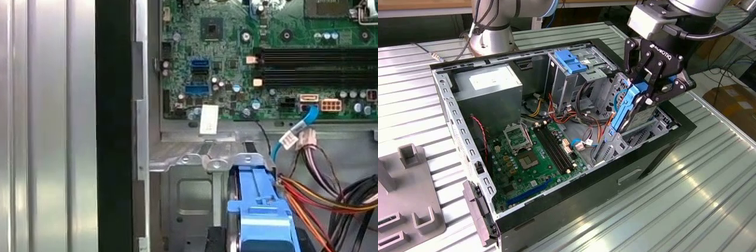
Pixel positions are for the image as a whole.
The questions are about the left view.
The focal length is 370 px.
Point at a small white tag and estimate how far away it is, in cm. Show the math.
Location: (208, 119)
Edge pixels: (207, 134), (210, 104)
Size in pixels = √((210 - 207)² + (134 - 104)²) = 30 px
True size ≈ 2.4 cm
Depth = focal length × true size / size in pixels = 370 × 2.4 / 30 = 29.6 cm
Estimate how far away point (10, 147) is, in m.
0.374
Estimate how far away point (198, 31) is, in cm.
35.1
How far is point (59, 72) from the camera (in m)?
0.372
